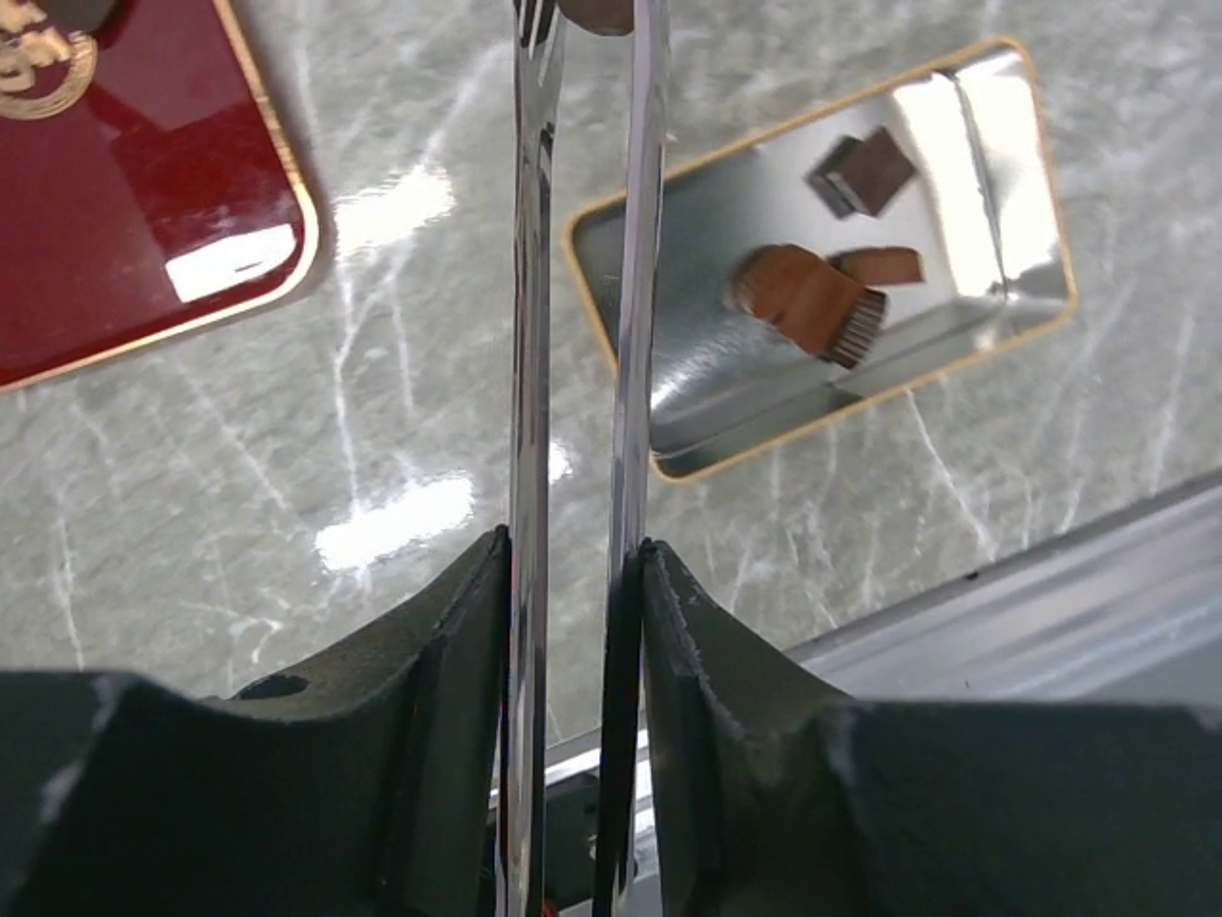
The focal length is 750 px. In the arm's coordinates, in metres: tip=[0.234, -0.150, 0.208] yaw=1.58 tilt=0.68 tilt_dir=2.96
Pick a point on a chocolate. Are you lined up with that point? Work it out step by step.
Chocolate: pixel (860, 176)
Going straight down, the gripper lands at: (536, 409)
Offset right in the image ≈ 0.136 m
Offset up in the image ≈ 0.101 m
Image right, in the arm's axes = (cos(yaw), sin(yaw)) = (cos(1.58), sin(1.58)) = (-0.009, 1.000)
Image up, in the arm's axes = (-sin(yaw), cos(yaw)) = (-1.000, -0.009)
Move = offset right × image right + offset up × image up = 0.136 × (-0.009, 1.000) + 0.101 × (-1.000, -0.009) = (-0.102, 0.135) m
Goal = tip + move = (0.234, -0.150) + (-0.102, 0.135) = (0.132, -0.015) m
Length of the move = √((-0.102)² + 0.135²) = 0.169 m
Lined up (within 0.02 m)? 0.169 ≥ 0.02, so no
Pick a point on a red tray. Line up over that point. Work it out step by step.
Red tray: pixel (159, 214)
Going straight down, the gripper lands at: (536, 409)
Offset right in the image ≈ -0.151 m
Offset up in the image ≈ 0.082 m
Image right, in the arm's axes = (cos(yaw), sin(yaw)) = (cos(1.58), sin(1.58)) = (-0.009, 1.000)
Image up, in the arm's axes = (-sin(yaw), cos(yaw)) = (-1.000, -0.009)
Move = offset right × image right + offset up × image up = -0.151 × (-0.009, 1.000) + 0.082 × (-1.000, -0.009) = (-0.081, -0.152) m
Goal = tip + move = (0.234, -0.150) + (-0.081, -0.152) = (0.153, -0.302) m
Length of the move = √((-0.081)² + (-0.152)²) = 0.172 m
Lined up to begin with (within 0.02 m)? 0.172 ≥ 0.02, so no
